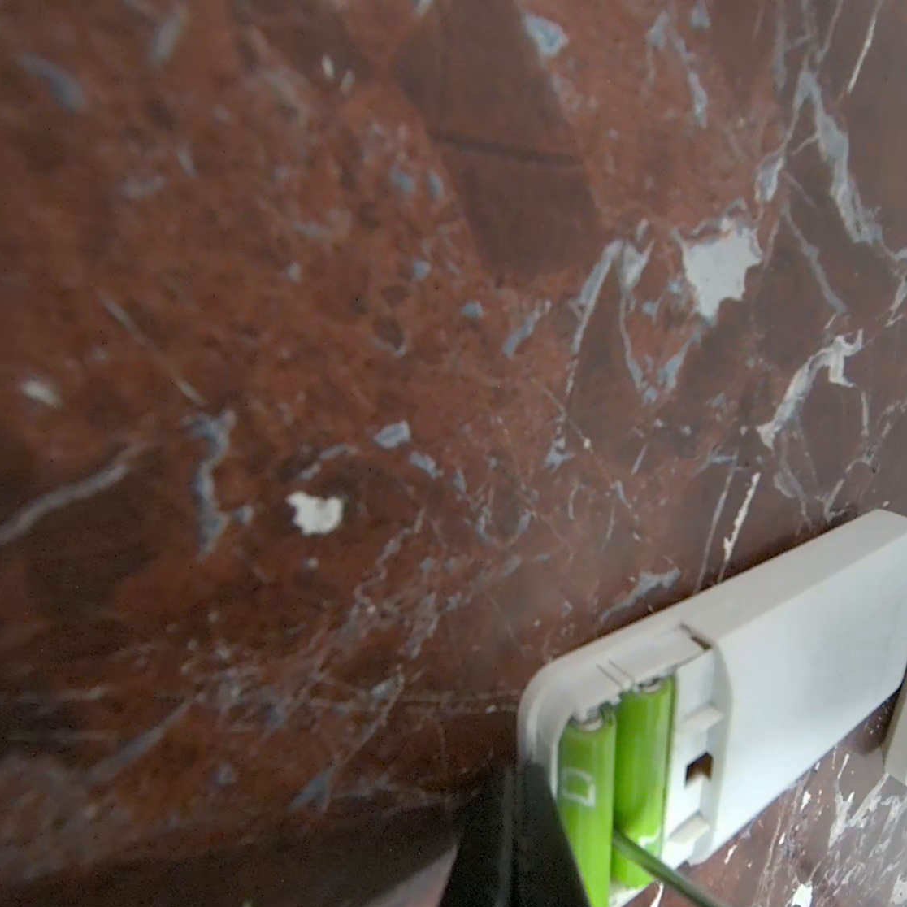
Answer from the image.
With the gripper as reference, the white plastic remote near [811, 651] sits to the right.
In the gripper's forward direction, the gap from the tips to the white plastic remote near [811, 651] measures 0.034 meters.
